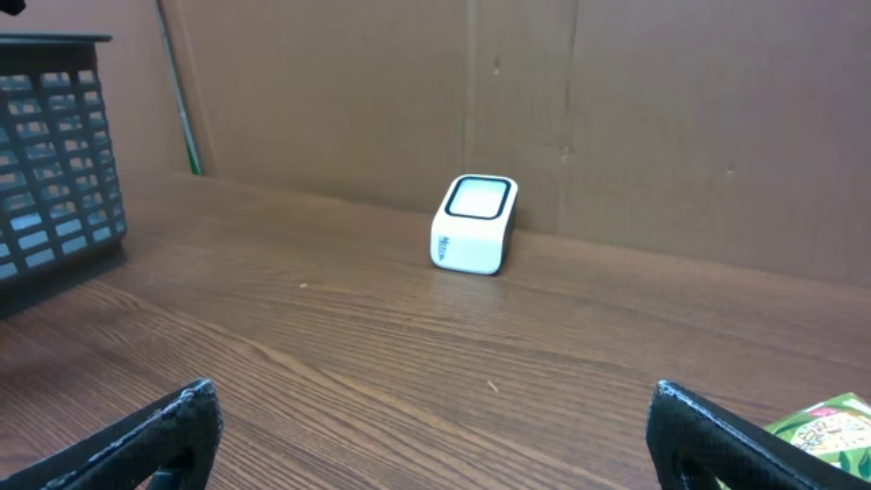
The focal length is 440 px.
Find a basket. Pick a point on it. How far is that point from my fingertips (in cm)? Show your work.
Where the fingertips would meet: at (430, 405), depth ≈ 9.5 cm
Basket: at (61, 217), depth ≈ 50.4 cm
Ahead = object depth − fingertip depth = 50.4 − 9.5 = 40.9 cm
Right of the fingertips ≈ -42.6 cm
Down from the fingertips ≈ -6.5 cm
Straight-line distance = √(ahead² + right² + down²) = √(40.9² + (-42.6)² + (-6.5)²) = 59.4 cm
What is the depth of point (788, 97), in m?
0.465
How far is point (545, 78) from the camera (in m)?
0.579
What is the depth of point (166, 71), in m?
0.960
